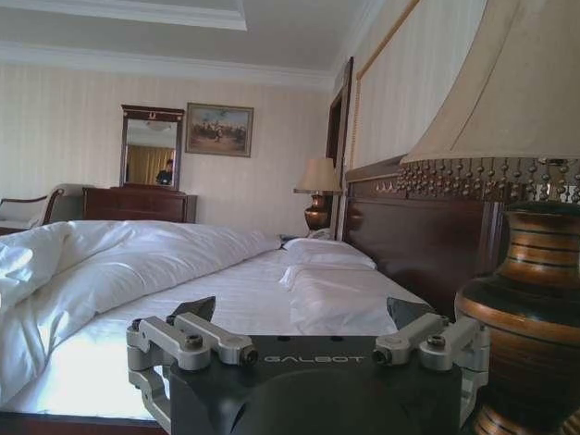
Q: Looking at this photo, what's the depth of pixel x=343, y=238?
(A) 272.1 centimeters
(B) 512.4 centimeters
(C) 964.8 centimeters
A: A
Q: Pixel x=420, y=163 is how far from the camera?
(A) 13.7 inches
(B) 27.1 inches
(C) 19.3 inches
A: C
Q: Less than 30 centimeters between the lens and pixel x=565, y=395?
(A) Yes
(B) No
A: B
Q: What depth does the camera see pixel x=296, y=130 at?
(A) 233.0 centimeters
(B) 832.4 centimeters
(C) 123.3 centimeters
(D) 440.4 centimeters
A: D
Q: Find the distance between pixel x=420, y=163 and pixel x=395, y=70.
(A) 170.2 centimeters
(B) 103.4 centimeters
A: A
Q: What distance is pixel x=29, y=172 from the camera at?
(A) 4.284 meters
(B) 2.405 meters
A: A
